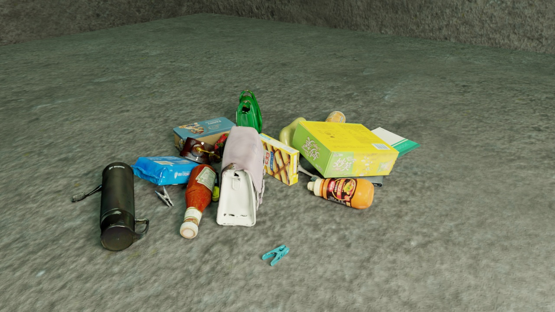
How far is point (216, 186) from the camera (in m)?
0.938
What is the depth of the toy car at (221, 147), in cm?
108.6
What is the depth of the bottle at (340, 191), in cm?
89.6
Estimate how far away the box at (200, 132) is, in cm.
114.5
